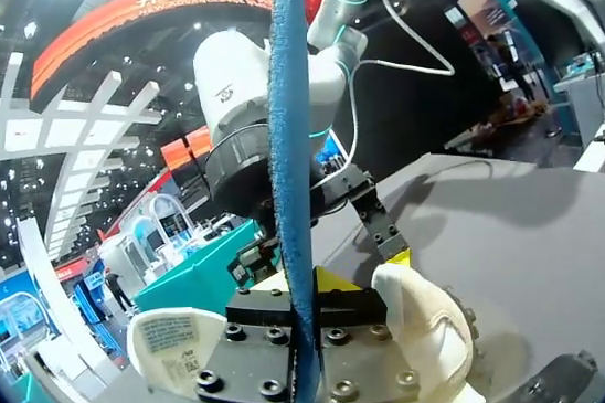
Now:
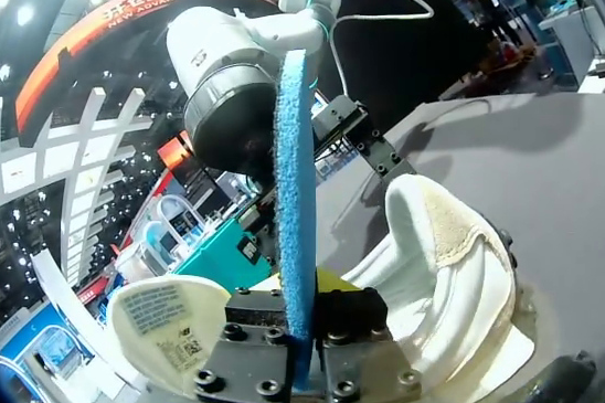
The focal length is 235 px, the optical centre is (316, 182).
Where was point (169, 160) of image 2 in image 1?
[170, 160]
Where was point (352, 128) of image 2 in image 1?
[358, 198]
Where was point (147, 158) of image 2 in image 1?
[149, 152]
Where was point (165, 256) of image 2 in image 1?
[149, 253]
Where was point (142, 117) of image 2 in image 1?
[153, 111]
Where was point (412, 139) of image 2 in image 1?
[412, 190]
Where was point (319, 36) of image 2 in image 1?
[341, 86]
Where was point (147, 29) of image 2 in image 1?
[175, 25]
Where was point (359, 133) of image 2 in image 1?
[363, 203]
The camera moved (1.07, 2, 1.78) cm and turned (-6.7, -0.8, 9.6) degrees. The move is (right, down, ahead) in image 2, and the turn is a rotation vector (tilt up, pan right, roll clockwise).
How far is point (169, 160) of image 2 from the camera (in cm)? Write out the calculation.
In image 1: (170, 160)
Lens distortion: too large to triangulate
Estimated depth: about 591.3 cm
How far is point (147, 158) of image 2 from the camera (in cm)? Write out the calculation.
In image 1: (149, 152)
Lens distortion: too large to triangulate
Estimated depth: about 597.4 cm
